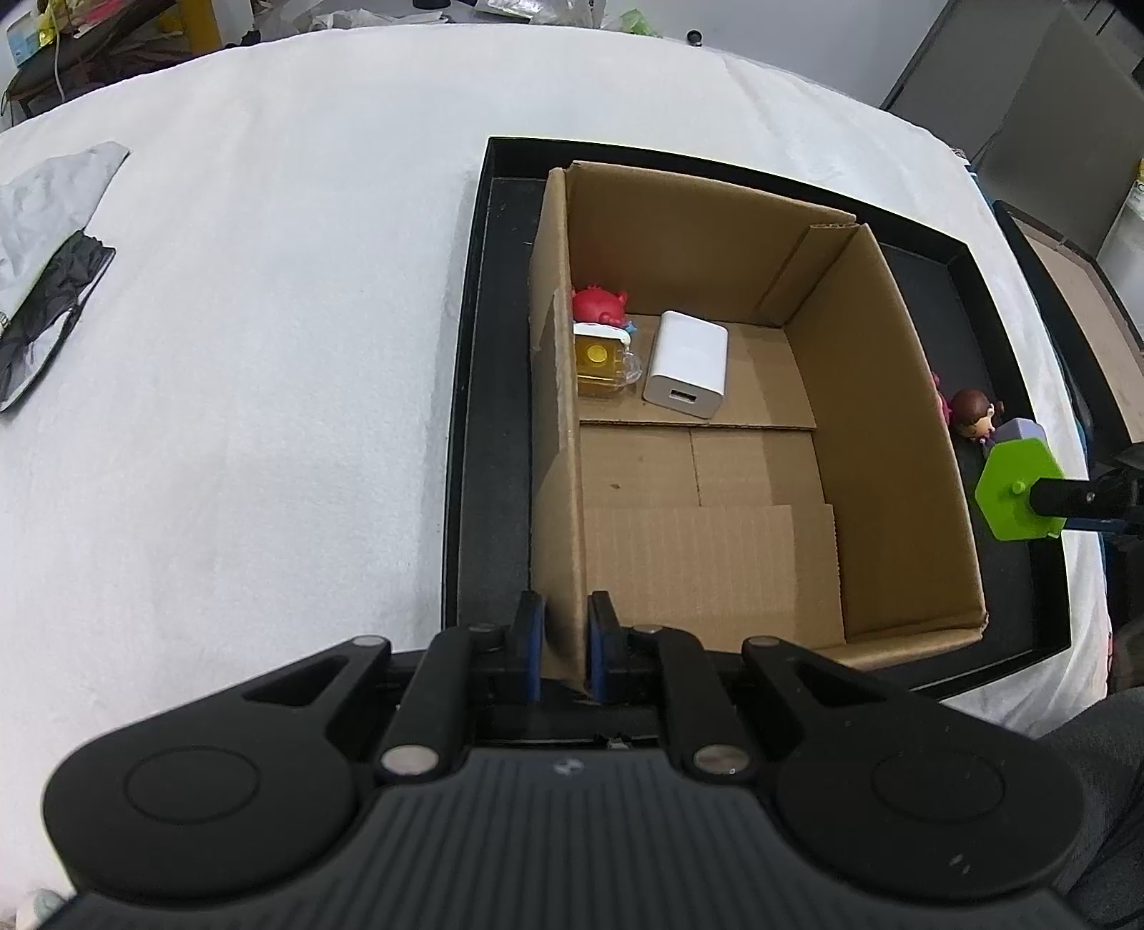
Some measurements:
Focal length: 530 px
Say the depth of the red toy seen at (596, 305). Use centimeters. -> 24.9 centimeters
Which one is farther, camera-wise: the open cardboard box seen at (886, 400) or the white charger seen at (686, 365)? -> the white charger
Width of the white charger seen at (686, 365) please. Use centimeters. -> 3.8 centimeters
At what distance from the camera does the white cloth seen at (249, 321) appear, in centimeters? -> 26.5 centimeters
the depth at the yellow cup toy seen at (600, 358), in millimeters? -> 240 millimeters
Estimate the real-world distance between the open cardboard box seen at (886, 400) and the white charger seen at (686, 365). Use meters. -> 0.097 meters
